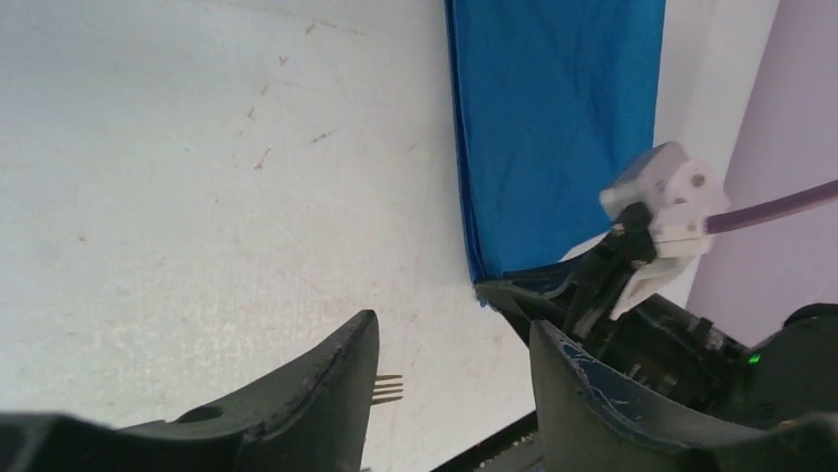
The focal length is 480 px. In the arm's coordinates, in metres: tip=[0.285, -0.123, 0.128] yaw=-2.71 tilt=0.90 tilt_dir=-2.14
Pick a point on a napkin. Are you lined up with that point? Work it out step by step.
Napkin: pixel (556, 124)
Spot straight below the gripper: (264, 232)
Offset right in the picture ≈ 0.235 m
Offset up in the picture ≈ 0.023 m
Picture right, in the arm's axes = (cos(yaw), sin(yaw)) = (cos(-2.71), sin(-2.71)) = (-0.908, -0.418)
Picture up, in the arm's axes = (-sin(yaw), cos(yaw)) = (0.418, -0.908)
Move = offset right * picture right + offset up * picture up = 0.235 * (-0.908, -0.418) + 0.023 * (0.418, -0.908) = (-0.204, -0.119) m
Goal = tip + move = (0.285, -0.123) + (-0.204, -0.119) = (0.081, -0.242) m
Distance to move = sqrt((-0.204)^2 + (-0.119)^2) = 0.236 m
Lined up (within 0.02 m)? 0.236 >= 0.02, so no
